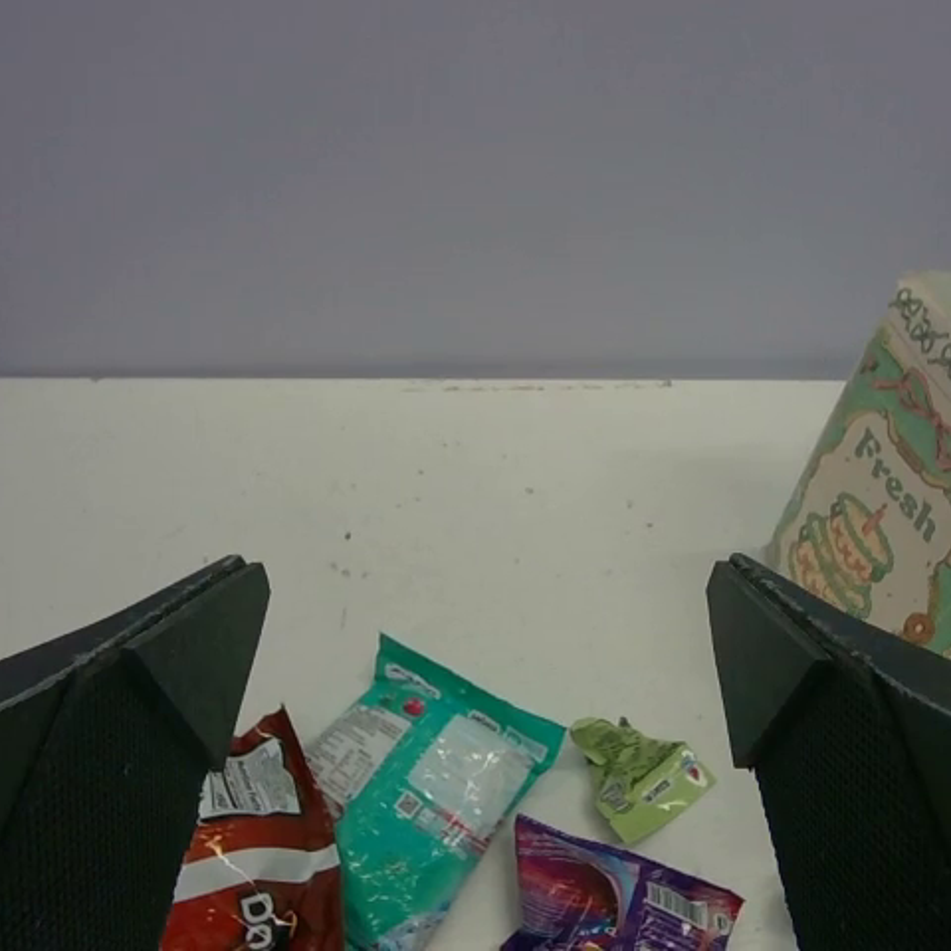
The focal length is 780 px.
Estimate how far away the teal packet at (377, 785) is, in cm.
45.8
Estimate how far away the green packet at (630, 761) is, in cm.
49.5
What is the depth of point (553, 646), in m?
0.564
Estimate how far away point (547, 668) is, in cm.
55.0
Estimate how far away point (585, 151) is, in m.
0.665
